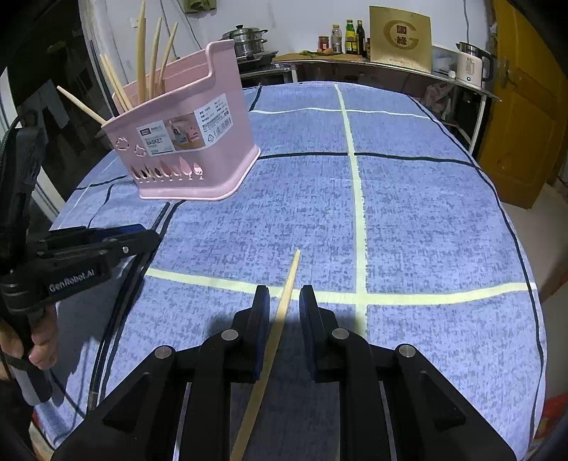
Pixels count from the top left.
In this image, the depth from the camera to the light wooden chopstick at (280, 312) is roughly 12.2 centimeters.
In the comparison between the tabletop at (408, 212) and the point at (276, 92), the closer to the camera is the tabletop at (408, 212).
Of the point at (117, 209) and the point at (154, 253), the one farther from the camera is the point at (117, 209).
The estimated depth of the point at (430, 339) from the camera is 9.4 centimeters.
